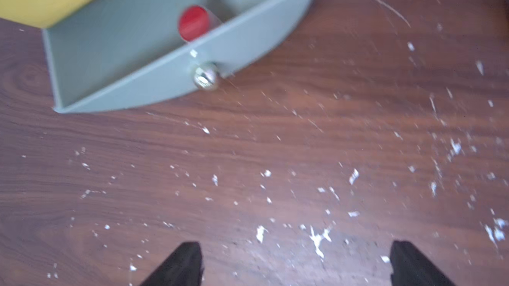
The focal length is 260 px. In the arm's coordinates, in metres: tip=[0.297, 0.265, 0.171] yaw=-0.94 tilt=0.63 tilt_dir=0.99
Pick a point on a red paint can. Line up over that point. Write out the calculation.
Red paint can: at (193, 22)
Where the gripper would land: (324, 189)
Gap right in the image ~ -0.105 m
Gap up in the image ~ 0.139 m
Image right, in the arm's axes = (cos(yaw), sin(yaw)) = (cos(-0.94), sin(-0.94)) = (0.590, -0.808)
Image up, in the arm's axes = (-sin(yaw), cos(yaw)) = (0.808, 0.590)
Move = gap right * image right + gap up * image up = -0.105 * (0.590, -0.808) + 0.139 * (0.808, 0.590) = (0.050, 0.167) m
Goal = tip + move = (0.297, 0.265) + (0.050, 0.167) = (0.347, 0.432) m
Length of the move = sqrt(0.050**2 + 0.167**2) = 0.174 m
Lined up already (within 0.02 m)? 0.174 >= 0.02, so no
